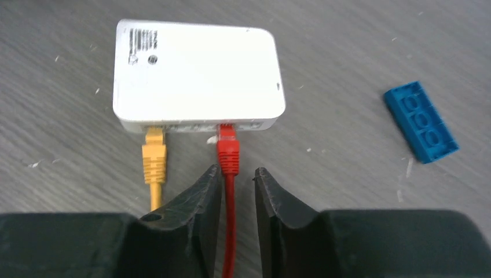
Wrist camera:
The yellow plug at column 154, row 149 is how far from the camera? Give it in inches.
approx. 5.6 inches
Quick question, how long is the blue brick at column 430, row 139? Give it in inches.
approx. 2.6 inches
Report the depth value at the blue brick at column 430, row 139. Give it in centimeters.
approx. 19.8 centimeters
